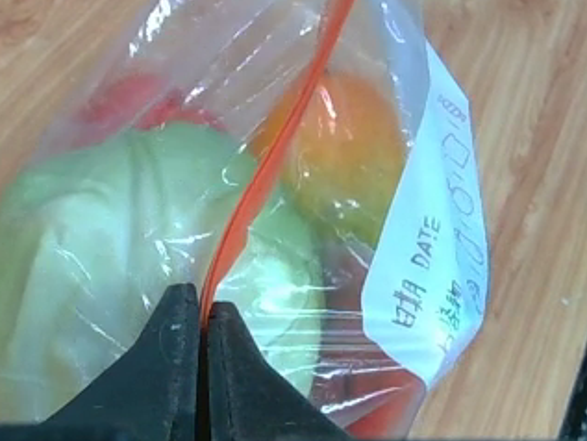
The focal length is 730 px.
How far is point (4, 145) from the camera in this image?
35.2 centimetres

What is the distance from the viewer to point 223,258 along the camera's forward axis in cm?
14.4

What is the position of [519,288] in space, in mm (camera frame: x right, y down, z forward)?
(125, 38, 423)

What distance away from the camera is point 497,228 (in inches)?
17.13

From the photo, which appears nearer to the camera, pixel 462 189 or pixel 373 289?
pixel 373 289

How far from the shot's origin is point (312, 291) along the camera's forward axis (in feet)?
0.519

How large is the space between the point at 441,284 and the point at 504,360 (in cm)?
24.9

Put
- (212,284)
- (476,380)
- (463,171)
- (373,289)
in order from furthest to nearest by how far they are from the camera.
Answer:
(476,380) → (463,171) → (373,289) → (212,284)

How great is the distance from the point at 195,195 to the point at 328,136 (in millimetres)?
41

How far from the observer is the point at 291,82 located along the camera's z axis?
188mm

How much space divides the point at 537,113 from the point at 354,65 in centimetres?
31.9

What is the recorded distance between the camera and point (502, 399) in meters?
0.389

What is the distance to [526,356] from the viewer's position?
1.328 ft

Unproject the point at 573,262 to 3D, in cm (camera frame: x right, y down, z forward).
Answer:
(16.2, 2.4, 44.4)

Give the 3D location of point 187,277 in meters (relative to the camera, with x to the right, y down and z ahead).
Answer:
(-0.022, 0.012, 0.147)

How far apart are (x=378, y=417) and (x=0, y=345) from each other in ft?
0.268

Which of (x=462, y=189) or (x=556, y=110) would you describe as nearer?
(x=462, y=189)

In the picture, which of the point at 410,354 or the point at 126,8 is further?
the point at 126,8

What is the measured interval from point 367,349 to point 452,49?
0.367 m

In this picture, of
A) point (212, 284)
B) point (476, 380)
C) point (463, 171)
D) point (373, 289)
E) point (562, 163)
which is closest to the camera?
point (212, 284)

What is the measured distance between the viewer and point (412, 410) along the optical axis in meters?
0.160

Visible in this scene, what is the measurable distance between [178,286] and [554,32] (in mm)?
456

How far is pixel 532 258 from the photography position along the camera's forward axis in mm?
435
